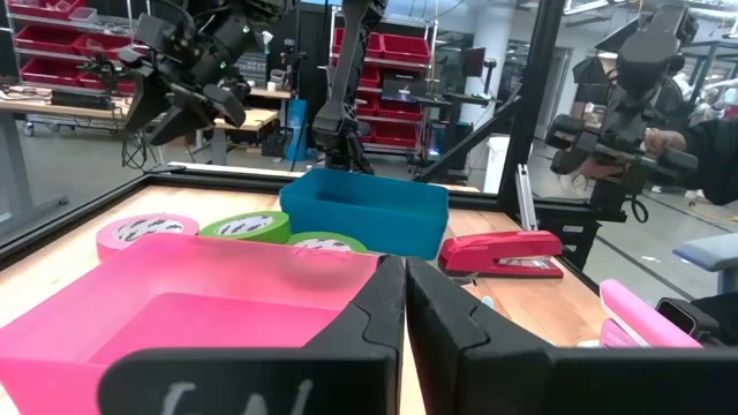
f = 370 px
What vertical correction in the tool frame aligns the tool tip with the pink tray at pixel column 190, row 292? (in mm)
165 millimetres down

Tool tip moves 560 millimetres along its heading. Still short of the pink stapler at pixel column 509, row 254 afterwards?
no

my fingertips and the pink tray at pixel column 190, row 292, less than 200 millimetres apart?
no

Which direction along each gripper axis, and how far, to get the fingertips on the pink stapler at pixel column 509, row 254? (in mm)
175 millimetres right, then 173 millimetres down, then 361 millimetres forward

